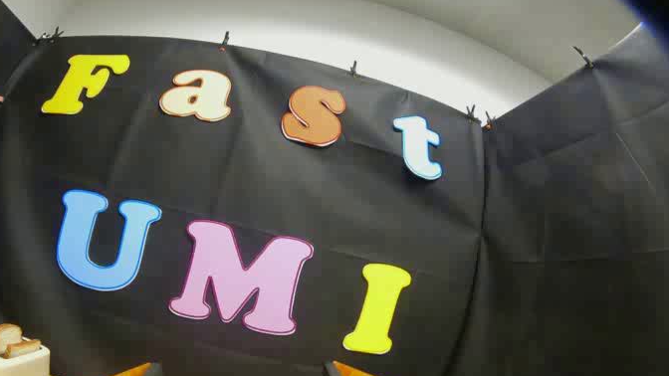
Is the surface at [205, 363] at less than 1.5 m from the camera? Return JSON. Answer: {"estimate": true}
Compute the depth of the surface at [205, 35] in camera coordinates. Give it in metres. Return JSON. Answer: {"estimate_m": 1.196}
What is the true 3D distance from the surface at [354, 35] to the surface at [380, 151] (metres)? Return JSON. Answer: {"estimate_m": 0.789}
